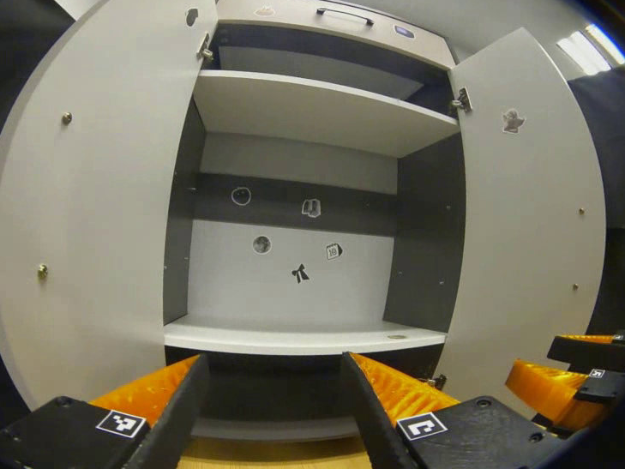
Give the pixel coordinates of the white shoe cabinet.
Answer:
(296,111)

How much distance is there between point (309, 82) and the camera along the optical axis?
26.8 cm

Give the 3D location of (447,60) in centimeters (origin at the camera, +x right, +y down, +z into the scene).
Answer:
(22.4, -31.0, 31.0)

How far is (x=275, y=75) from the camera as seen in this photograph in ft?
0.853

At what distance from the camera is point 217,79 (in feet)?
0.823

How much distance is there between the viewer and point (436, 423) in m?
0.062

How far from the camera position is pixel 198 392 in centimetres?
10.7

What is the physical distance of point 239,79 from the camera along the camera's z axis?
253mm

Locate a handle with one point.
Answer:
(343, 15)

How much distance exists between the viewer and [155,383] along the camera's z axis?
8.9cm

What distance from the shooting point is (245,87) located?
10.86 inches

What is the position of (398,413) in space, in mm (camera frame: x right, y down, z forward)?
(33, 73, 76)
